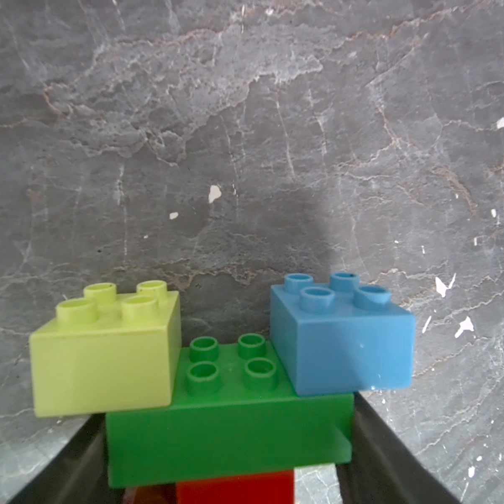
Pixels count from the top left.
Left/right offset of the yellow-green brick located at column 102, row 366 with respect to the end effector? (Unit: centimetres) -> 3.1cm to the left
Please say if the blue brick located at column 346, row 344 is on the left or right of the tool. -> right
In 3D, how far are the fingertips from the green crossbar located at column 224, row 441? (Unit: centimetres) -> approximately 2.5cm
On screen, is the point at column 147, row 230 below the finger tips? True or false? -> false
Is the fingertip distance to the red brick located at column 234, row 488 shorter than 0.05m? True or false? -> true
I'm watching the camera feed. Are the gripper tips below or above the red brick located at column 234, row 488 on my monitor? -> above
